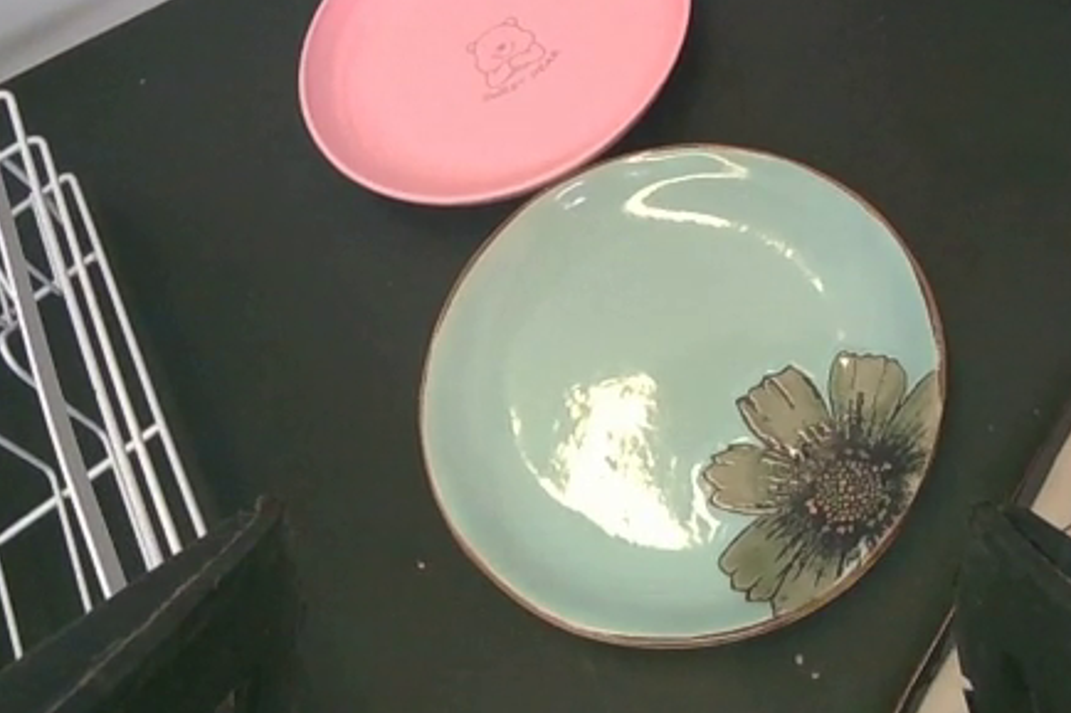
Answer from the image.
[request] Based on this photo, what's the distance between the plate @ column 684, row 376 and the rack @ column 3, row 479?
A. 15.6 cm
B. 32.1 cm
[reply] B
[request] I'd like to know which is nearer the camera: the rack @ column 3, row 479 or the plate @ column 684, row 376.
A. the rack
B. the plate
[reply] B
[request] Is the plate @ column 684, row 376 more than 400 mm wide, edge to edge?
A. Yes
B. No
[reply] B
